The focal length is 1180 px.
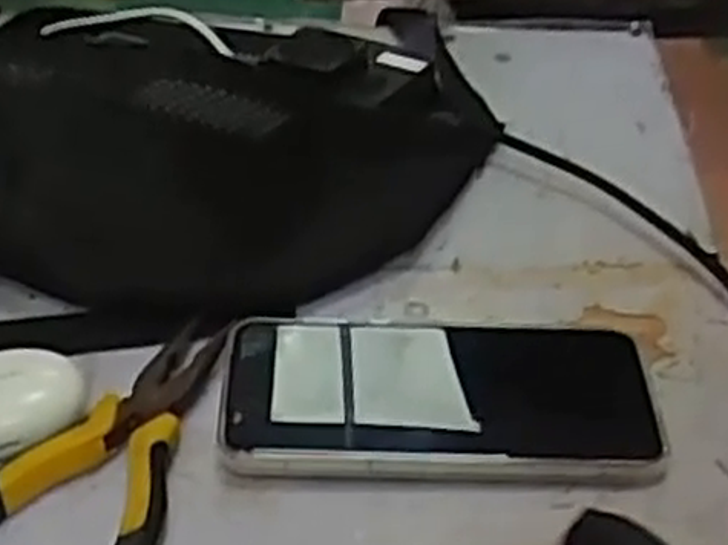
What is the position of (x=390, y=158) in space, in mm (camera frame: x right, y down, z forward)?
(12, -53, 554)

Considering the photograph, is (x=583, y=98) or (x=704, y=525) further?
(x=583, y=98)

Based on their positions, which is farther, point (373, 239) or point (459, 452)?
point (373, 239)

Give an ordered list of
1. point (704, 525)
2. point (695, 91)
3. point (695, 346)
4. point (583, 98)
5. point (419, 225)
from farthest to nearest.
point (695, 91) > point (583, 98) > point (419, 225) > point (695, 346) > point (704, 525)

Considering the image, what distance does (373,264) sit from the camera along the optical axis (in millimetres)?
525

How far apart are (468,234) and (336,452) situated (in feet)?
0.521

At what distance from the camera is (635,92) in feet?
2.134

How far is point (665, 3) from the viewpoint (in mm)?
764

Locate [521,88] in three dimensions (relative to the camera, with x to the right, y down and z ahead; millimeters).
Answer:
(87, -102, 667)

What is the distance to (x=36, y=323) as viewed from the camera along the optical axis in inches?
19.70

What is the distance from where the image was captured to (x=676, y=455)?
1.451 ft

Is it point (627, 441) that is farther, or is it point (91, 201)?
point (91, 201)

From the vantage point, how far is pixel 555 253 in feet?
1.784

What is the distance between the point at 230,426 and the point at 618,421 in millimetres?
142

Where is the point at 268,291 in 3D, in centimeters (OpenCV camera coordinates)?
(-4.0, 0.8, 50.1)

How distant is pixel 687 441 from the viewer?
45.0 cm

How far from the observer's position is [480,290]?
519 mm

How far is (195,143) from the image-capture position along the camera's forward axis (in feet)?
1.709

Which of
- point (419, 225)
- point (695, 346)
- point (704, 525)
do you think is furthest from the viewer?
point (419, 225)

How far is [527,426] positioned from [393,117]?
0.200 meters

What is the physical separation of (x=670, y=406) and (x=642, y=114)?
21.6 centimetres

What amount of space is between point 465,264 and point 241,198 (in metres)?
0.104

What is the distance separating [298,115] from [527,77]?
0.188 m
